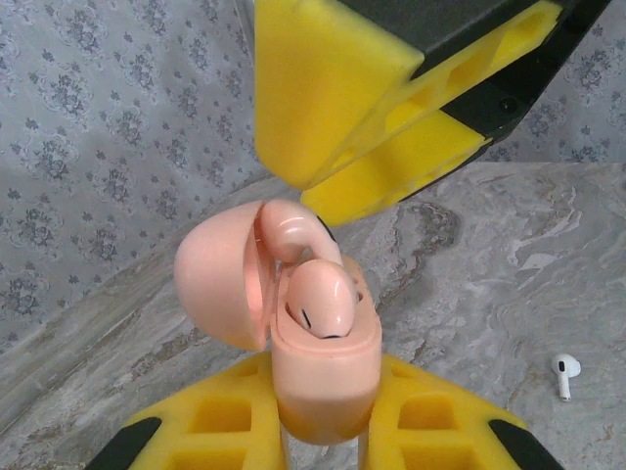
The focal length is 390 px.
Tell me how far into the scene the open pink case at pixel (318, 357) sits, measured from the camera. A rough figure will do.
The camera is 6 centimetres from the open pink case at pixel (318, 357).

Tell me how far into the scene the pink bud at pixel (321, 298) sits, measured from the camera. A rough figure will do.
The camera is 7 centimetres from the pink bud at pixel (321, 298).

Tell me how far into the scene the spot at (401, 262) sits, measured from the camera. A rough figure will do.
The camera is 41 centimetres from the spot at (401, 262).

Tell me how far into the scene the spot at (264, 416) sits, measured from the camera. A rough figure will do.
The camera is 6 centimetres from the spot at (264, 416).

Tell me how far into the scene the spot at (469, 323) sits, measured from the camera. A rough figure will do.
The camera is 32 centimetres from the spot at (469, 323).

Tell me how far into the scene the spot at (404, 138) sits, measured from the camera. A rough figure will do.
The camera is 13 centimetres from the spot at (404, 138).

